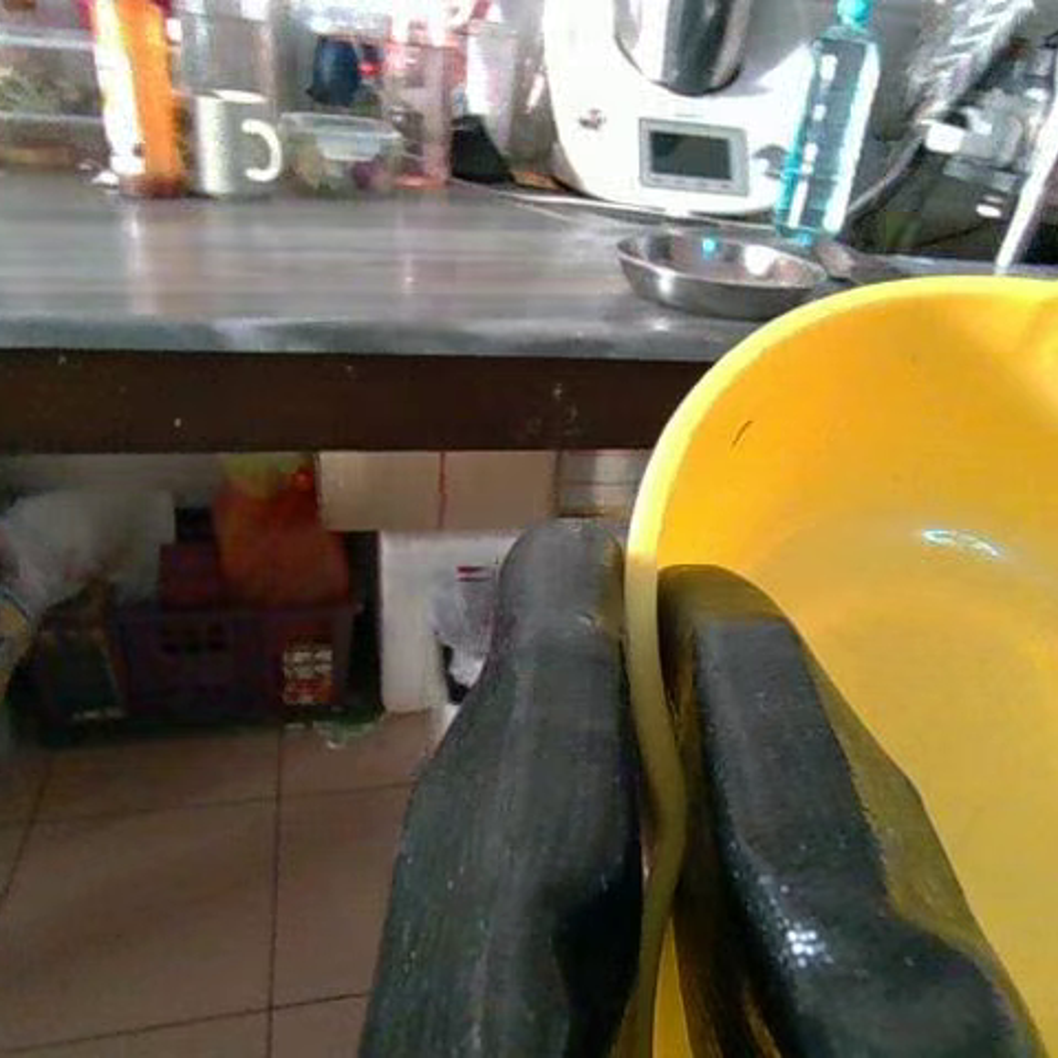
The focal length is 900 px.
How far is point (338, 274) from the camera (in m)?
0.62
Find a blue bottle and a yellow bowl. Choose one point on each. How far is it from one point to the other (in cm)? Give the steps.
Blue bottle: at (821, 166), depth ≈ 90.1 cm
Yellow bowl: at (997, 486), depth ≈ 14.9 cm
Gap in the image plane ≈ 40.0 cm
Depth gap = 90.1 - 14.9 = 75.2 cm
Straight-line distance = sqrt(gap in the image plane^2 + depth gap^2) = sqrt(40.0^2 + 75.2^2) = 85.2 cm
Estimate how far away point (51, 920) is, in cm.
94.8
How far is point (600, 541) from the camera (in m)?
0.09
